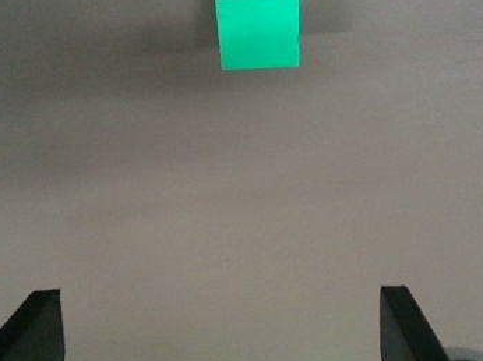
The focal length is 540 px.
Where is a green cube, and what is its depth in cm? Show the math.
Location: (258, 2)
Edges: (216, 20), (300, 16)
Size in pixels = √((300 − 216)² + (20 − 16)²) = 84 px
True size ≈ 3.6 cm
Distance from the camera = focal length × true size / size in pixels = 540 × 3.6 / 84 = 23.1 cm
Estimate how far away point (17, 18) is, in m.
0.27
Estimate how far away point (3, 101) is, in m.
0.29
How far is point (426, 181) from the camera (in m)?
0.32
